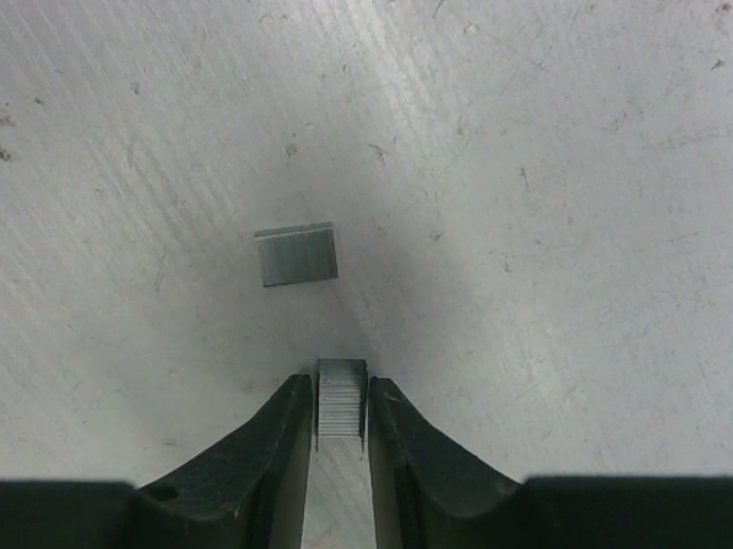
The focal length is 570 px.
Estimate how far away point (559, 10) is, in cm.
12.3
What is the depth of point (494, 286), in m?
0.144
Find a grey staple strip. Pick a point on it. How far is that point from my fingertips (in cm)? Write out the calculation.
Where the fingertips would meet: pixel (339, 390), depth ≈ 14.9 cm
Grey staple strip: pixel (297, 254), depth ≈ 13.6 cm
Forward = object depth - fingertip depth = 13.6 - 14.9 = -1.3 cm
Right of the fingertips ≈ -1.0 cm
Down from the fingertips ≈ -3.4 cm
Distance = √(forward² + right² + down²) = √((-1.3)² + (-1.0)² + (-3.4)²) = 3.8 cm
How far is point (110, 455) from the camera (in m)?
0.155
